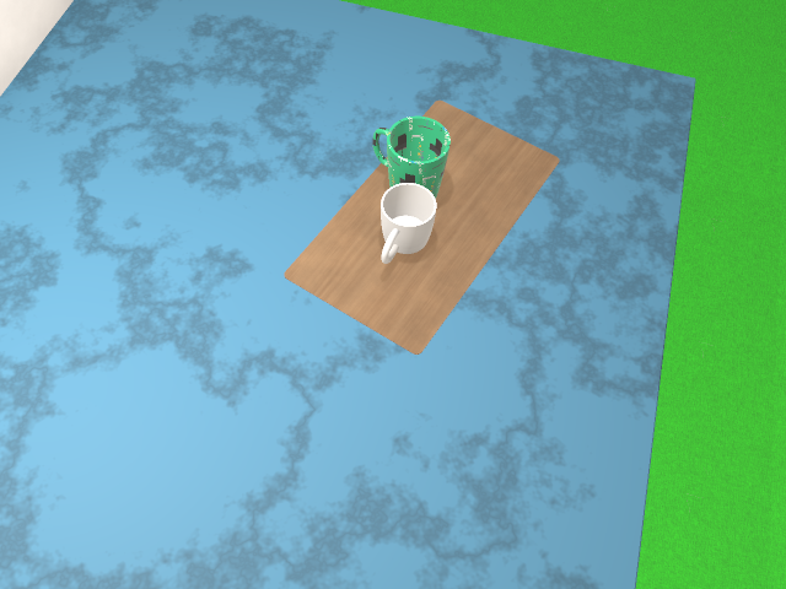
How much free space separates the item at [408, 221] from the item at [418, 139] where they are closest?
0.7 cm.
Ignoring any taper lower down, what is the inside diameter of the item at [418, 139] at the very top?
8.2 cm.
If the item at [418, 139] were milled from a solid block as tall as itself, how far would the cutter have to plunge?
10.7 cm.
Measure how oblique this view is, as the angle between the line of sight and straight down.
32 degrees.
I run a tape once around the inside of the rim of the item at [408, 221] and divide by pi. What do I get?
7.3 cm.
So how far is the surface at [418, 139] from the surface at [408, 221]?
12.5 cm.
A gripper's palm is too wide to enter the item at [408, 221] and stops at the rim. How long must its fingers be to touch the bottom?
6.7 cm.
